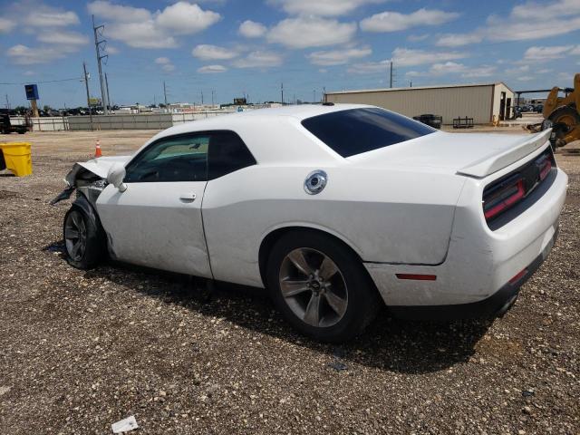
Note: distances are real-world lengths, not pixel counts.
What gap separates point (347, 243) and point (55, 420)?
192 centimetres

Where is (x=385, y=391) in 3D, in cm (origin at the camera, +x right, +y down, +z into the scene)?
(55, 100, 271)

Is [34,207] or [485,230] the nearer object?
[485,230]

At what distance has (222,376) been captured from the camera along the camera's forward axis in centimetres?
294

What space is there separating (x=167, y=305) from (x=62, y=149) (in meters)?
22.2

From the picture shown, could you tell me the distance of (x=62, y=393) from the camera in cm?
286

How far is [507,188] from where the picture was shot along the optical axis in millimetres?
2781

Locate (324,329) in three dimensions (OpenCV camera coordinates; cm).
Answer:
(23, 75, 315)

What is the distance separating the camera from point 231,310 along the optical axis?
3846 millimetres

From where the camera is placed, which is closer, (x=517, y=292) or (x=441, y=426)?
(x=441, y=426)

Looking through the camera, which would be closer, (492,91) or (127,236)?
(127,236)

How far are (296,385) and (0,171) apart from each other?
1371 centimetres

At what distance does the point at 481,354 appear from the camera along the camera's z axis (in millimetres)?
3016

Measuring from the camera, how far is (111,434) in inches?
98.0

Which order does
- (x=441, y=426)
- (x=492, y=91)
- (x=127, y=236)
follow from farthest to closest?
(x=492, y=91) > (x=127, y=236) > (x=441, y=426)

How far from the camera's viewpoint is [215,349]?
3260 mm

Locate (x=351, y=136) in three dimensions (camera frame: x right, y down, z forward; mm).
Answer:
(432, -573, 3344)

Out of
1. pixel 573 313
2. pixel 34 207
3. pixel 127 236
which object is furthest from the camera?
pixel 34 207

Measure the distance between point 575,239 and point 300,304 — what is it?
11.9ft

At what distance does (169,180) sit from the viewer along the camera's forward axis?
153 inches

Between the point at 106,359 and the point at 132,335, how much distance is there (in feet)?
1.07

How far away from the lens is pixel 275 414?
257 cm

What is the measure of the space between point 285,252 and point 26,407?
5.83 ft
